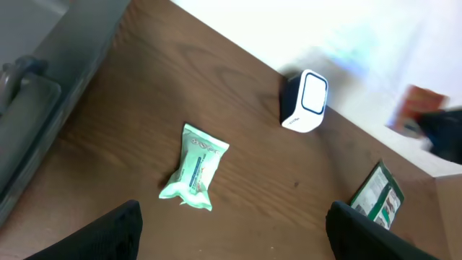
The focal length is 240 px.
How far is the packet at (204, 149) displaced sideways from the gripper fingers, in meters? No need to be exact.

Probably 0.05 meters to the left.

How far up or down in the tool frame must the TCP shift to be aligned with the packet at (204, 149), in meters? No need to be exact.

You'd move 0.13 meters down.

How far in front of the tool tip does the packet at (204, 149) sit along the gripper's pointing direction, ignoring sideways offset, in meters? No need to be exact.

0.26 meters in the pointing direction.

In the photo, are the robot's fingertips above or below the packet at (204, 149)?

The robot's fingertips appear below the packet at (204, 149) in the photo.

